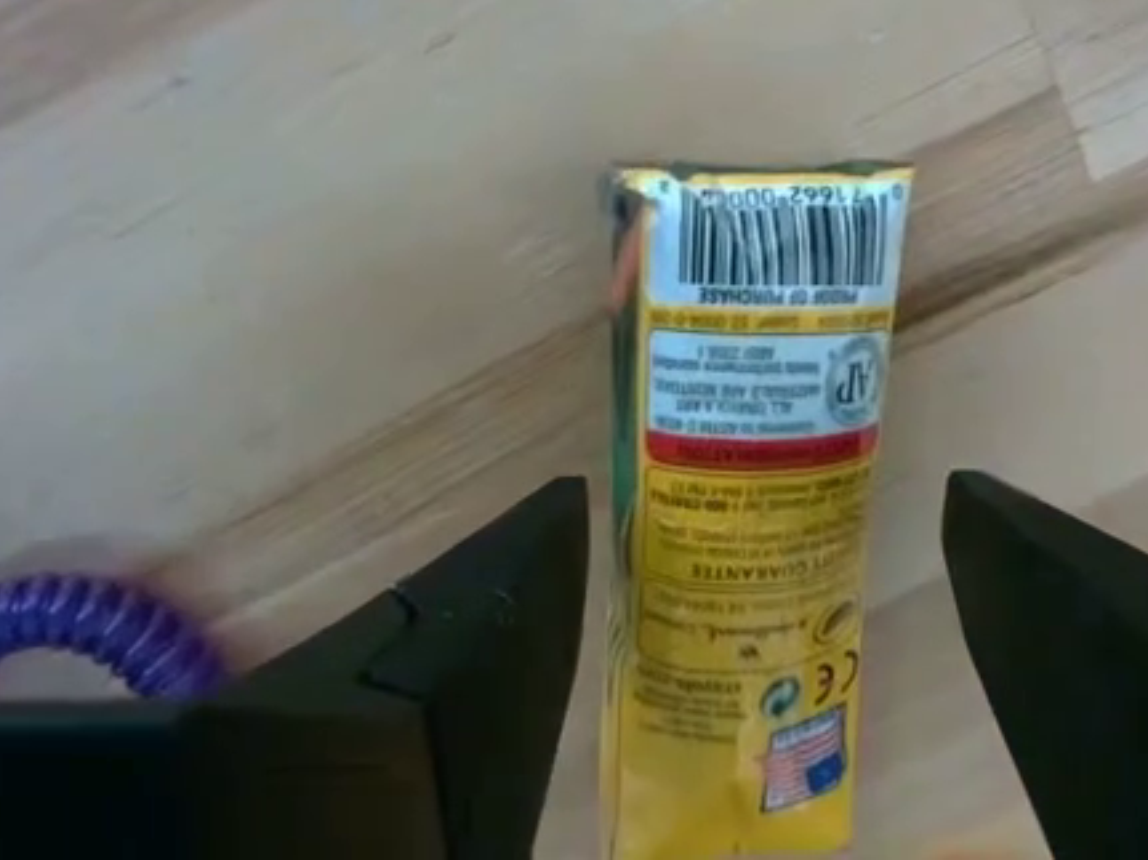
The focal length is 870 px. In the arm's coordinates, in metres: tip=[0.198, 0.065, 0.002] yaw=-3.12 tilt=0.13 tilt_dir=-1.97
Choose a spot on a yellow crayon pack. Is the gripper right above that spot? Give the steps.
Yellow crayon pack: at (741, 488)
Going straight down, the gripper lands at: (789, 518)
Offset right in the image ≈ -0.006 m
Offset up in the image ≈ 0.004 m
Image right, in the arm's axes = (cos(yaw), sin(yaw)) = (cos(-3.12), sin(-3.12)) = (-1.000, -0.022)
Image up, in the arm's axes = (-sin(yaw), cos(yaw)) = (0.022, -1.000)
Move = offset right × image right + offset up × image up = -0.006 × (-1.000, -0.022) + 0.004 × (0.022, -1.000) = (0.006, -0.004) m
New position = tip + move = (0.198, 0.065) + (0.006, -0.004) = (0.204, 0.061) m
Distance to move = √(0.006² + (-0.004)²) = 0.007 m
Lined up (within 0.02 m)? 0.007 < 0.02, so yes
